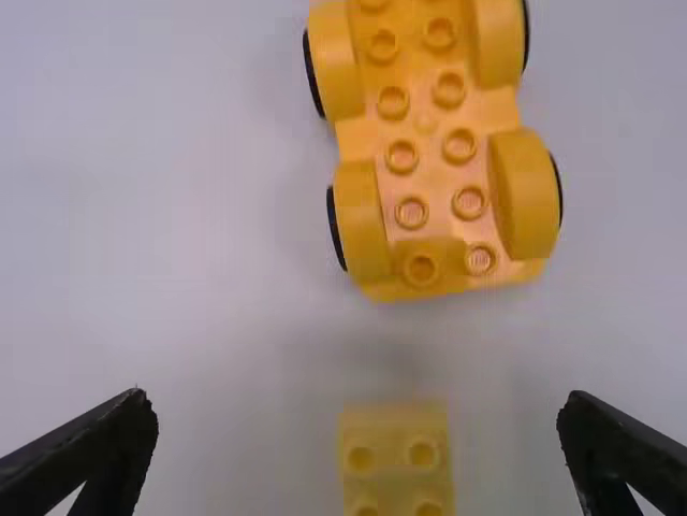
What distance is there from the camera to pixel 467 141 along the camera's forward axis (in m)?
0.113

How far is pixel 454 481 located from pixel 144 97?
170 millimetres

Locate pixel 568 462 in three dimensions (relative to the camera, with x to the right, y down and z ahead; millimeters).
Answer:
(48, 45, 92)

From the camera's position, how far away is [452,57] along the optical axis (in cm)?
11.5

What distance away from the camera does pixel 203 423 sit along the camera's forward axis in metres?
0.144

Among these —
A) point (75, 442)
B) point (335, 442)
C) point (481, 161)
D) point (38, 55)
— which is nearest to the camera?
point (75, 442)

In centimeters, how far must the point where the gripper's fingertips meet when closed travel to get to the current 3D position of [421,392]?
4.6

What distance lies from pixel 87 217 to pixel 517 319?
0.155 meters

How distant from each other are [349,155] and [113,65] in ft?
0.341

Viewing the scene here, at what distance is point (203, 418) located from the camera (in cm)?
14.4

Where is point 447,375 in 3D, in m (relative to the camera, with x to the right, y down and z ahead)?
(0.030, 0.036, 0.134)

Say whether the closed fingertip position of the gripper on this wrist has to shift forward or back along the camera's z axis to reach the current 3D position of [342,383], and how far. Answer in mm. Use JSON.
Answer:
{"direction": "forward", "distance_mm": 43}

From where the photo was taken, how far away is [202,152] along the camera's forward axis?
14.8 centimetres

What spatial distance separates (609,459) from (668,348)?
0.068 m

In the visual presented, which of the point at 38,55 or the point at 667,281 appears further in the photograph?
the point at 38,55

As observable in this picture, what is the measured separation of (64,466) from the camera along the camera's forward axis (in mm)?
67

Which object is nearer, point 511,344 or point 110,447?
point 110,447

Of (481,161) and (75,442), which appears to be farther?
(481,161)

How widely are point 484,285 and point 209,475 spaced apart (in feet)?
0.368

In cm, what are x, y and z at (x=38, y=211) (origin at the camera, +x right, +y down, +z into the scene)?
(-11.8, -1.9, 15.6)

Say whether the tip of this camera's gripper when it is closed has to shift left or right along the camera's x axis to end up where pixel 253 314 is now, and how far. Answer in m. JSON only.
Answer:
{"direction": "left", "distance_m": 0.034}

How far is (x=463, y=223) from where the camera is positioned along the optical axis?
0.370 ft

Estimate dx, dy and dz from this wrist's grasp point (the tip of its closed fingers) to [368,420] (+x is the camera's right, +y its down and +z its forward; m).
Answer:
(0.004, 0.011, 0.026)

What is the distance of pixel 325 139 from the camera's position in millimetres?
142

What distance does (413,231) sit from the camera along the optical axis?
0.114 metres

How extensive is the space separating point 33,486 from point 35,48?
0.167 metres

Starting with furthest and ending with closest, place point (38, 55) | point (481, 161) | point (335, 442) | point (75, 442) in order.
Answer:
point (38, 55)
point (335, 442)
point (481, 161)
point (75, 442)
